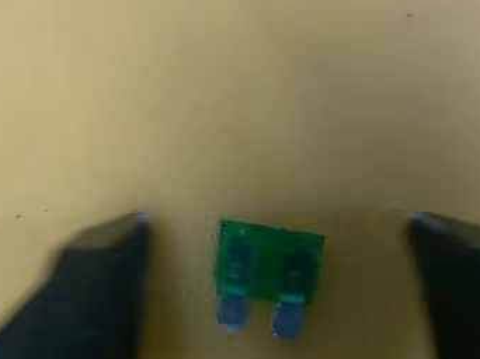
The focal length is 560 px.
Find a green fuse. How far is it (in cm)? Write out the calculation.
Pixel: (265, 271)
Endpoints: (215, 272), (316, 288)
Span in the image = √((316 − 215)² + (288 − 272)²) = 102 px
Actual span ≈ 1.8 cm
Distance from the camera = focal length × actual span / span in the image = 560 × 1.8 / 102 = 9.9 cm
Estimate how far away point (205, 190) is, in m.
0.107
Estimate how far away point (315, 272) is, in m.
0.096
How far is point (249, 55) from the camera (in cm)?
11.6
